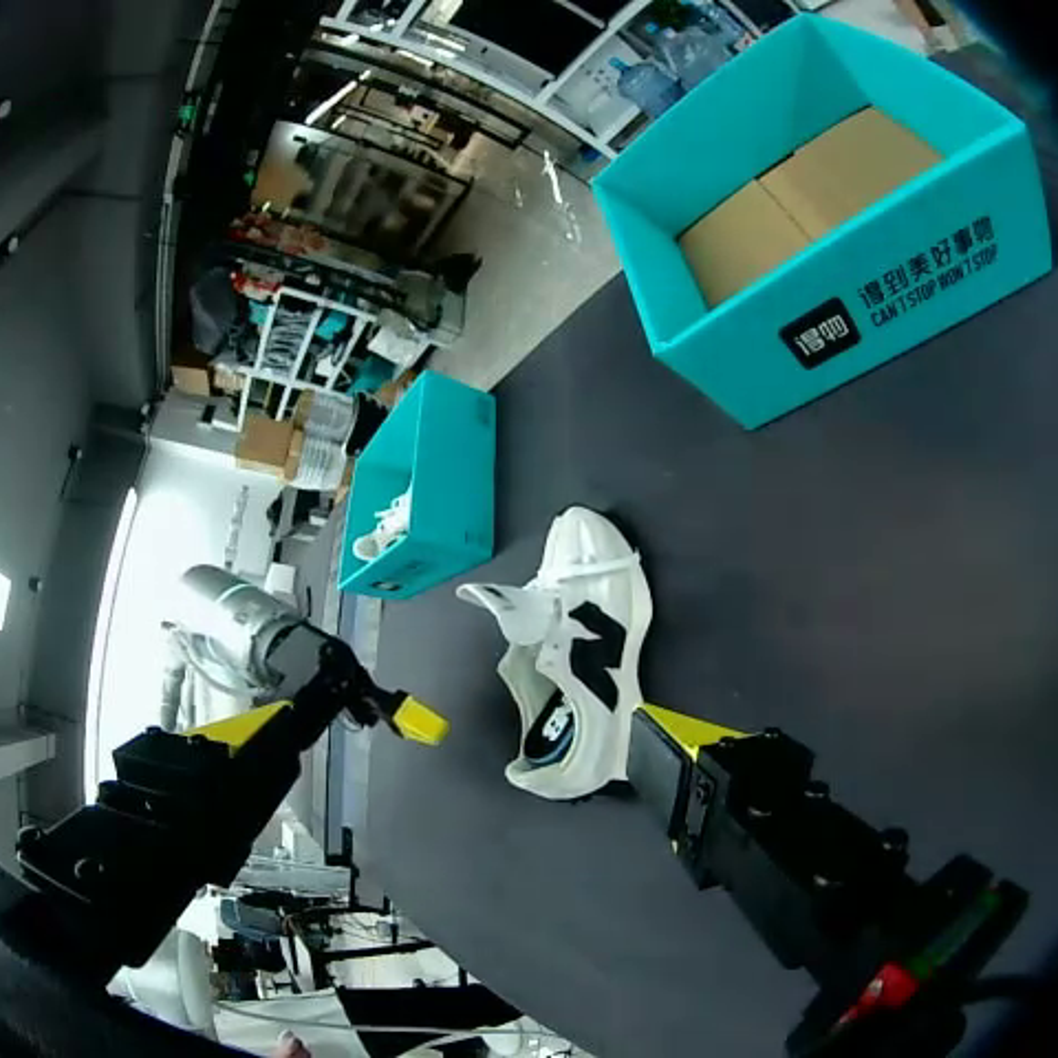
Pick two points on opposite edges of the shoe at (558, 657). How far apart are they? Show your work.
Real size: about 13.8 cm
Edge pixels: (499, 673), (644, 634)
Size in pixels = sqrt((644 - 499)^2 + (673 - 634)^2) = 150 px
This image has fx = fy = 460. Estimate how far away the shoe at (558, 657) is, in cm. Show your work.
Depth = focal length * real size / size in pixels = 460 * 13.8 / 150 = 42.3 cm
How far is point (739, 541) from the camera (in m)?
0.341
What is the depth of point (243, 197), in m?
3.452
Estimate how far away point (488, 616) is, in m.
0.665
